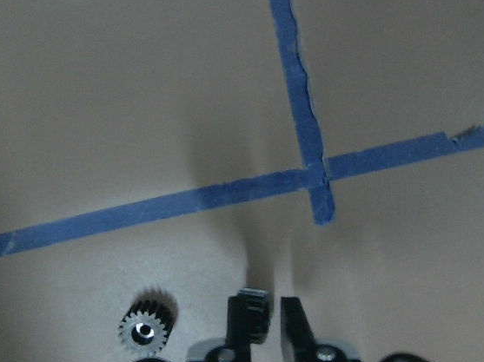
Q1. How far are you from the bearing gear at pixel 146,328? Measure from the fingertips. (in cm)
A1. approximately 5.3 centimeters

